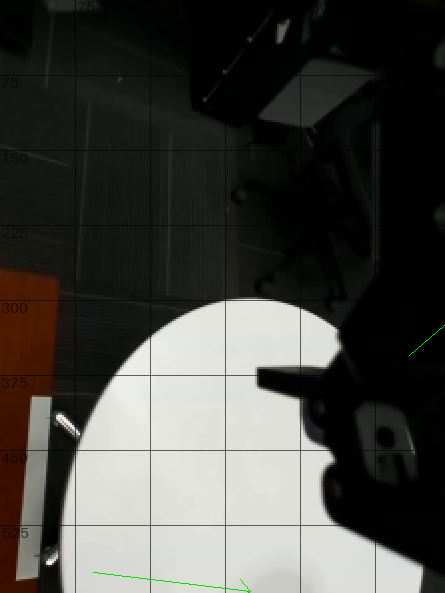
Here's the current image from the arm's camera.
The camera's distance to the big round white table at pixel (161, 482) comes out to 0.54 metres.
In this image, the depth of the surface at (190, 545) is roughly 0.53 metres.
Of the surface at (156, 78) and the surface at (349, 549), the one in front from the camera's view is the surface at (349, 549).
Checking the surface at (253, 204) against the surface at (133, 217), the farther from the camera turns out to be the surface at (253, 204).
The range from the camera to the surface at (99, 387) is 1.44 metres.
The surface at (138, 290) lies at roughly 1.62 metres from the camera.
